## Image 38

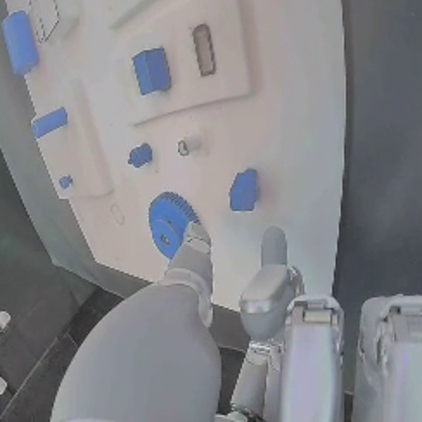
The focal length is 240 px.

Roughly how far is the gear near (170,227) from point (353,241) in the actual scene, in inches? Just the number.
5.8

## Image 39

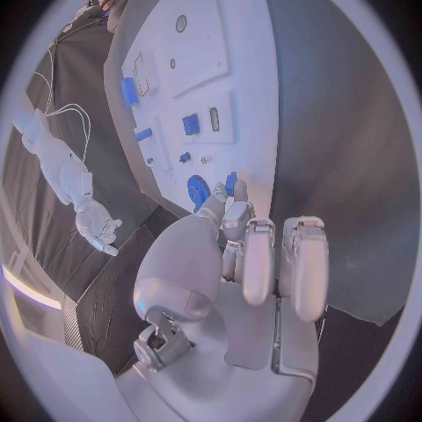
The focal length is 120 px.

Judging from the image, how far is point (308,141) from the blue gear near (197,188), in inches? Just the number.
7.5

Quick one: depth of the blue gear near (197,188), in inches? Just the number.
9.1

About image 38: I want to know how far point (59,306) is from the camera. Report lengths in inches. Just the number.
44.7

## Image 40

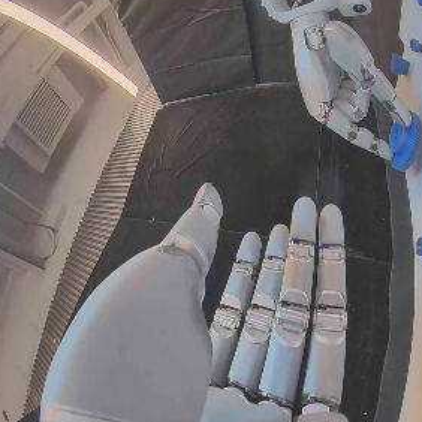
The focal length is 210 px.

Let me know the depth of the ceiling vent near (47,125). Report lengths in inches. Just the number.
67.5

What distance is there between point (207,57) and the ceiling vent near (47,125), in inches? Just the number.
69.3

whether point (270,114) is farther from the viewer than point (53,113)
no

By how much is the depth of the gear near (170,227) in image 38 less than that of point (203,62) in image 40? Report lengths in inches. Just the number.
41.3

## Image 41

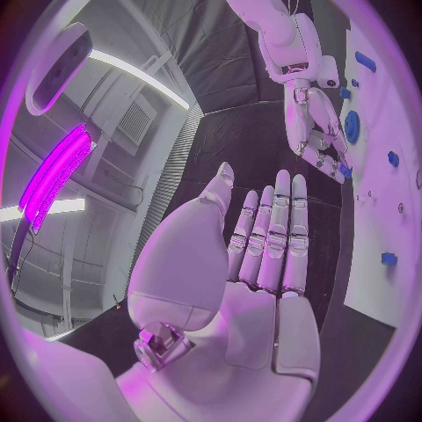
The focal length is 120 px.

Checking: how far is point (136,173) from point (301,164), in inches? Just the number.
96.1

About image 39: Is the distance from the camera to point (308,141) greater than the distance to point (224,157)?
no

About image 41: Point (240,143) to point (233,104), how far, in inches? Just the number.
21.0

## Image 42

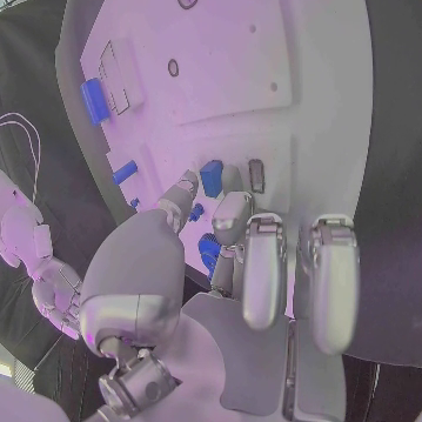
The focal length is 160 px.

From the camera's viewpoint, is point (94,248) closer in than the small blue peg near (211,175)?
no

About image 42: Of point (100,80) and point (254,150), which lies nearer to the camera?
point (254,150)

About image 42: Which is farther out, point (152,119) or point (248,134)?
point (152,119)

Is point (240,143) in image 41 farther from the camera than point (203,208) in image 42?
yes

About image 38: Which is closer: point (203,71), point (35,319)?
point (203,71)

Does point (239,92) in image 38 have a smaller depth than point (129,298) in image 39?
yes

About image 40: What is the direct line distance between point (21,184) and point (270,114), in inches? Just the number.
90.1

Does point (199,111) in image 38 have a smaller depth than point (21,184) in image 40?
yes

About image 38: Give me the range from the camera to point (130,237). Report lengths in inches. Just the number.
11.8

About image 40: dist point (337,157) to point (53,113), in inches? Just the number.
98.9

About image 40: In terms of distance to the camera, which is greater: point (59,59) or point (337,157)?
point (59,59)

